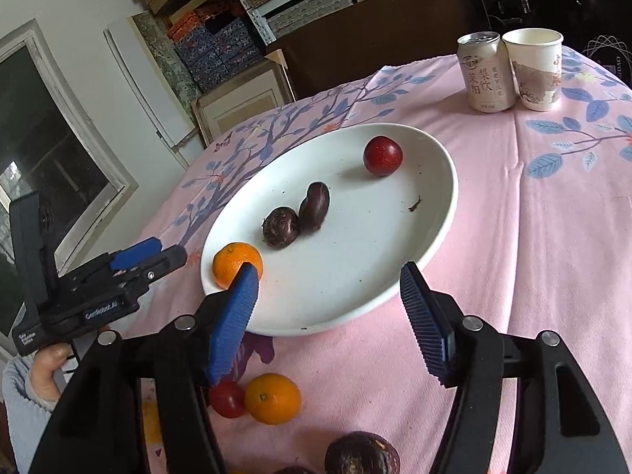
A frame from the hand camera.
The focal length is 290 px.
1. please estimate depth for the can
26.0 centimetres
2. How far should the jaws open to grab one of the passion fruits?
3.6 centimetres
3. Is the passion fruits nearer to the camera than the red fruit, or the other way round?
The red fruit
